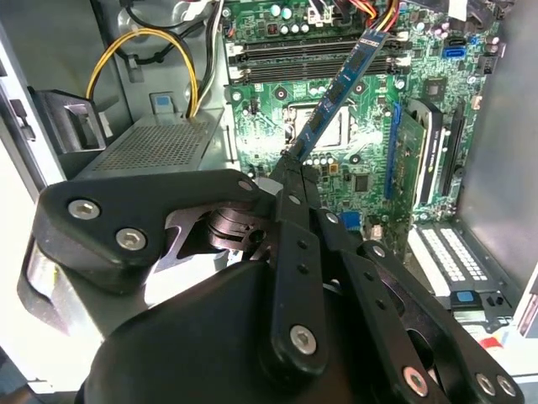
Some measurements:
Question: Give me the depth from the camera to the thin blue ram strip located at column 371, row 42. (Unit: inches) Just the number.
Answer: 6.5

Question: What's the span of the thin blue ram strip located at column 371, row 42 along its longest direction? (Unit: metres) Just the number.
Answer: 0.067

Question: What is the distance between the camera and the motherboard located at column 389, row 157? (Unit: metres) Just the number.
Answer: 0.347

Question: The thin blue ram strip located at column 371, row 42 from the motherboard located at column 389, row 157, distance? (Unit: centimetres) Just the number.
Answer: 20.1

